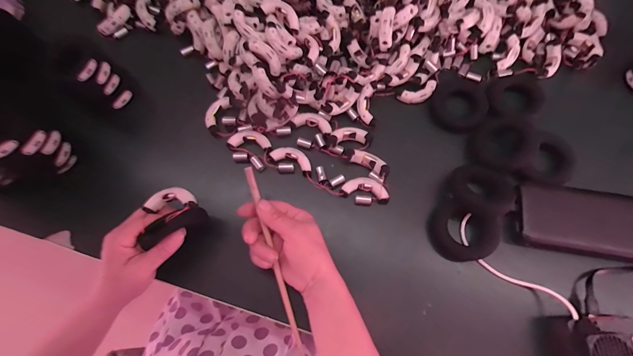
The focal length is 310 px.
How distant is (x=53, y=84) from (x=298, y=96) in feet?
0.991

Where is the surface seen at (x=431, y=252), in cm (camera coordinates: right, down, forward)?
(14.8, 9.5, 40.1)

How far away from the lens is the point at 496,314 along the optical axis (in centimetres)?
37.9

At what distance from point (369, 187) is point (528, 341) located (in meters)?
0.252

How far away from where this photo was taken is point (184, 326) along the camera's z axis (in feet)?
1.689

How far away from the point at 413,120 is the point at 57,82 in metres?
0.460

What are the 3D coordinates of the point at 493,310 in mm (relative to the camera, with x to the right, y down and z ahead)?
(216, 161, 380)

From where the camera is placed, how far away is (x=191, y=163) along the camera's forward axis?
693 mm

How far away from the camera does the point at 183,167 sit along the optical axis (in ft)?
2.201

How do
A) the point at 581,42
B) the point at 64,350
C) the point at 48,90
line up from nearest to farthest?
the point at 64,350
the point at 48,90
the point at 581,42

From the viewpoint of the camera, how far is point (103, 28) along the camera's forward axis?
492 mm

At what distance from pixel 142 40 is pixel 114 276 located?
1.275 ft

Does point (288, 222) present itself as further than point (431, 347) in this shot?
No

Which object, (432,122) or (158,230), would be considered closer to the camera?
(158,230)

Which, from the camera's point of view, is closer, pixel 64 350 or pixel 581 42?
pixel 64 350

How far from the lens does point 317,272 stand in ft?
1.050

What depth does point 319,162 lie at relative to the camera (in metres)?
0.405

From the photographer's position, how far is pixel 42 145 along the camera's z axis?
0.368 m

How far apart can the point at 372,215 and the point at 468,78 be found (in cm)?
23.6

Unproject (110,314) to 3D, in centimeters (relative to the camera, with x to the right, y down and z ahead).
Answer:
(-21.5, 14.3, 32.6)

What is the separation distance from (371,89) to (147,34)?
387 mm

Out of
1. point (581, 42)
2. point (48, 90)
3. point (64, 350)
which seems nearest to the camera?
point (64, 350)

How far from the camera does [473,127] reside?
0.406 m
